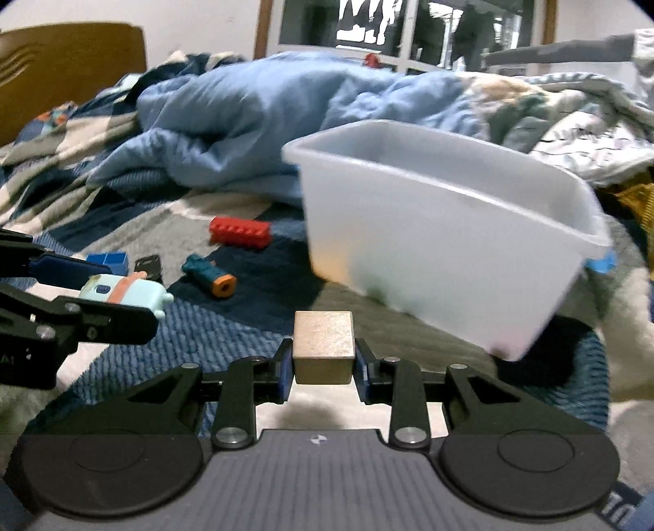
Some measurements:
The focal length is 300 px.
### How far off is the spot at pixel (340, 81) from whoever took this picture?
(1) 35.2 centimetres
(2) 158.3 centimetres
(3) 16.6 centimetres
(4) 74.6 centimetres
1

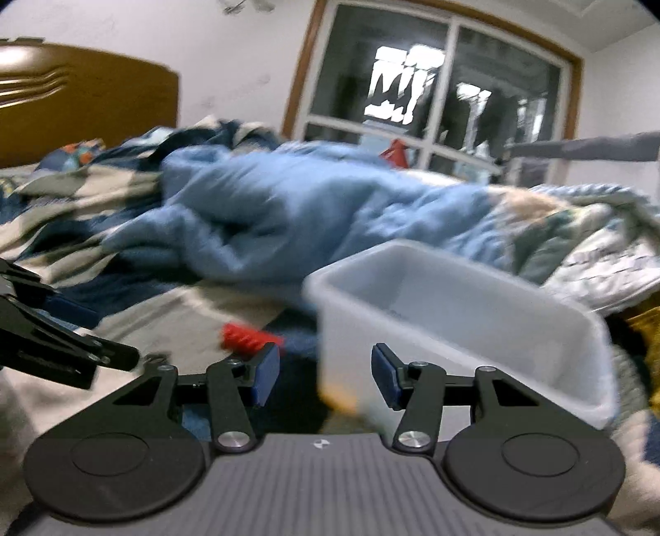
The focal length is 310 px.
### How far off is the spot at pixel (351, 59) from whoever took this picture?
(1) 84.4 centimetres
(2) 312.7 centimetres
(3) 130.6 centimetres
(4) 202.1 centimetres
4

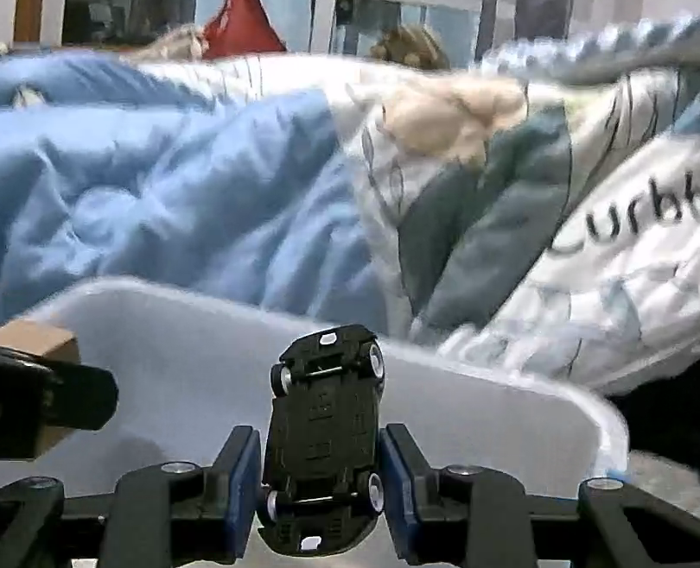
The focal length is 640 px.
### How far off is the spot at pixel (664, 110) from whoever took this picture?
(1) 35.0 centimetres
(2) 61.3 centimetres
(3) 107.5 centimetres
1

